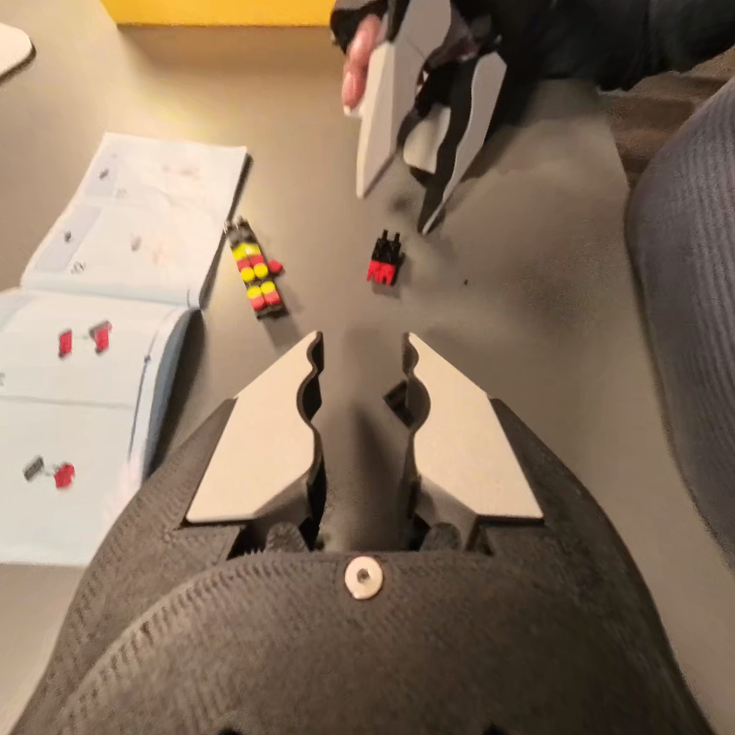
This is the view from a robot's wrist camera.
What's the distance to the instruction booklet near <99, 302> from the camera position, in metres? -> It's about 0.171 metres away.
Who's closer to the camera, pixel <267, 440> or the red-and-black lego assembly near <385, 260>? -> pixel <267, 440>
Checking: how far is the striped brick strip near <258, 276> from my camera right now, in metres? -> 0.184 metres.
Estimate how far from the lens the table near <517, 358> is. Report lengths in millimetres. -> Estimated at 185 millimetres.
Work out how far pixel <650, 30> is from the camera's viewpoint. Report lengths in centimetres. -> I'd say 25.3 centimetres.
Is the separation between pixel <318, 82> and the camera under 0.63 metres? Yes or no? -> yes
